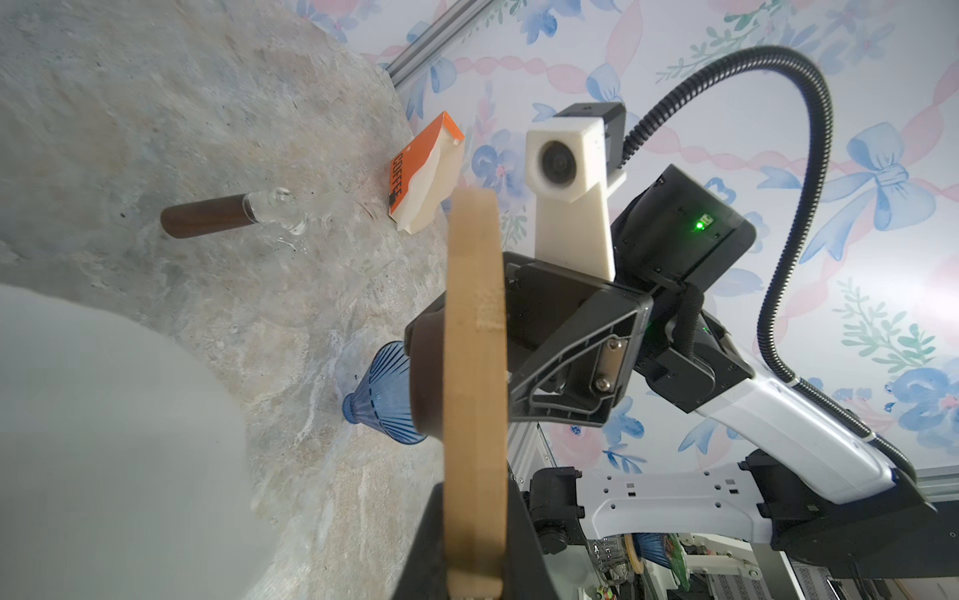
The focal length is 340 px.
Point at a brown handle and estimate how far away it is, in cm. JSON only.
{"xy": [191, 219], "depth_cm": 23.9}
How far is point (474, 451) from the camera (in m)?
0.063
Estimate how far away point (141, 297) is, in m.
0.243
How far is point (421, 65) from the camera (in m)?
0.717
